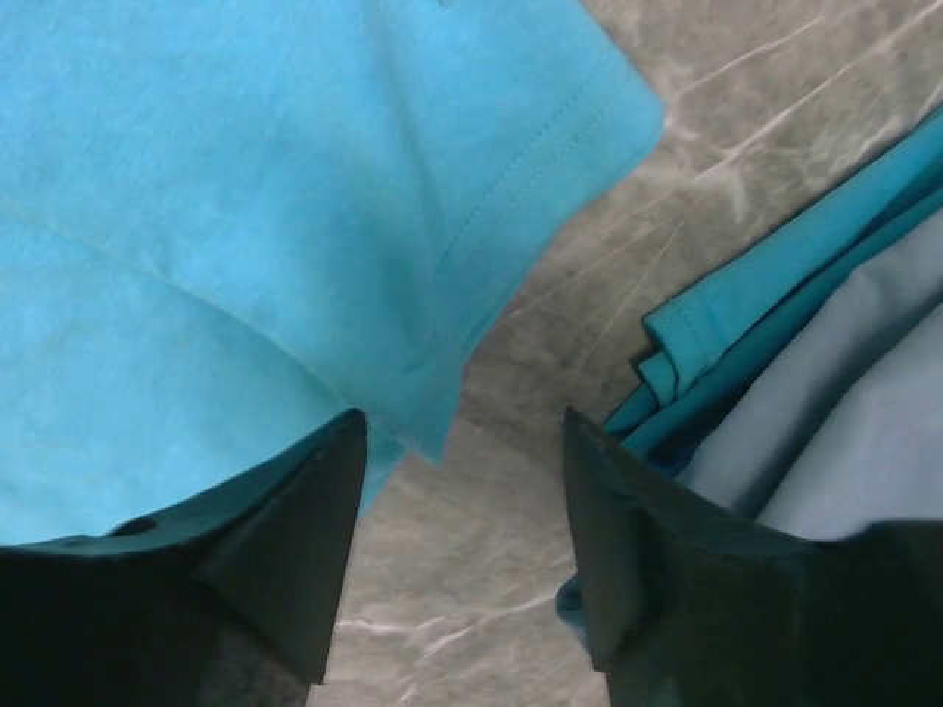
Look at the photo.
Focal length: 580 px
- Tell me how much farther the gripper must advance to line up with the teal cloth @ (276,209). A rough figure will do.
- Approx. 2 cm.
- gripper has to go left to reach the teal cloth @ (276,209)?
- Yep.
